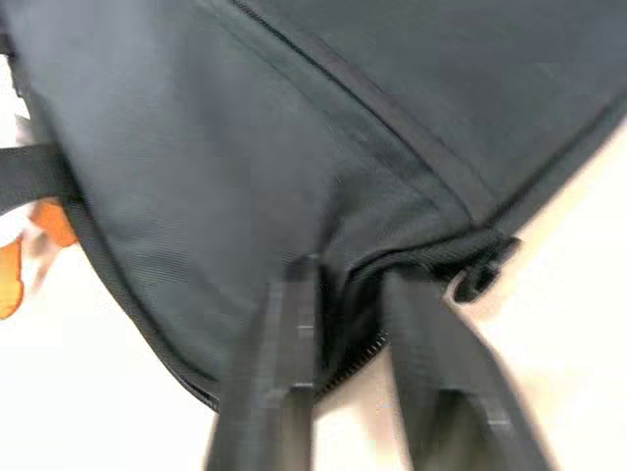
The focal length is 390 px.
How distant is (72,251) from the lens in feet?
0.57

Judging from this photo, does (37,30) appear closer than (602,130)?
No

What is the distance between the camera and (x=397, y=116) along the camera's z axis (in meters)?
0.10

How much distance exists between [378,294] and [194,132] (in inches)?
3.20

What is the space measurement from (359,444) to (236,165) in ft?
0.28

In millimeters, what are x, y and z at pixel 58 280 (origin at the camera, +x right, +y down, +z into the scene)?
(-112, 21, 167)

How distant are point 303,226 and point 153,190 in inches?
2.32

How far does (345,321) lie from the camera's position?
92 millimetres

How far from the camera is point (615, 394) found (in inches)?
3.53

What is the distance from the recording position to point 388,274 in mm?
85

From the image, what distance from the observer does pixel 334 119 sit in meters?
0.11

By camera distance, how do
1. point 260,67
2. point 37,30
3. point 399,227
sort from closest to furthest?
point 399,227 < point 260,67 < point 37,30

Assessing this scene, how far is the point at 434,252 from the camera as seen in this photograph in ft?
0.29

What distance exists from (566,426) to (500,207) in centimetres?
5.4

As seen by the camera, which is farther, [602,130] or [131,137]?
[131,137]

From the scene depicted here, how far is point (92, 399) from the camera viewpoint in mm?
135

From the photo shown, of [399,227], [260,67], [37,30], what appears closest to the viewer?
[399,227]

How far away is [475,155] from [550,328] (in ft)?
0.16

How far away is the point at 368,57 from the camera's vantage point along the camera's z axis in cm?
11.0

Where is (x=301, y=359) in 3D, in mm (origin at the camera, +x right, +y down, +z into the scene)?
(-2, 20, 62)

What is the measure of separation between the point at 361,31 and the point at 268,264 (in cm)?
7.4

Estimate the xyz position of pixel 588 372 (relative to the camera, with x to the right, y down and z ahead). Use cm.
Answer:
(6.8, 3.4, 9.3)
